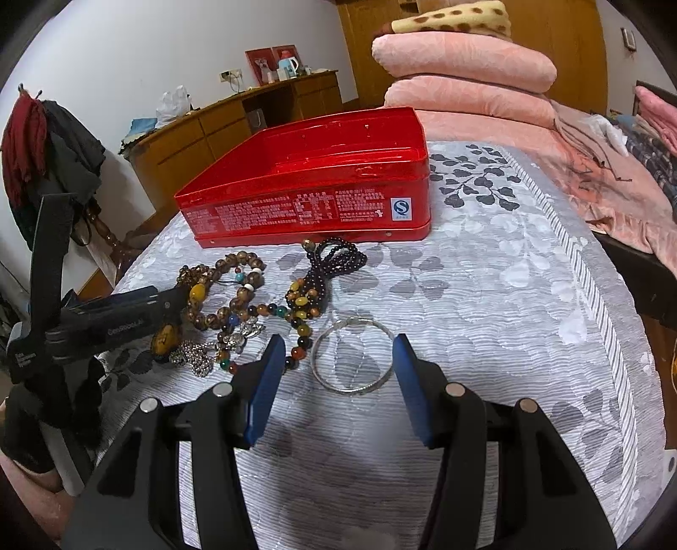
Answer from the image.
open red metal tin (x, y): (321, 186)
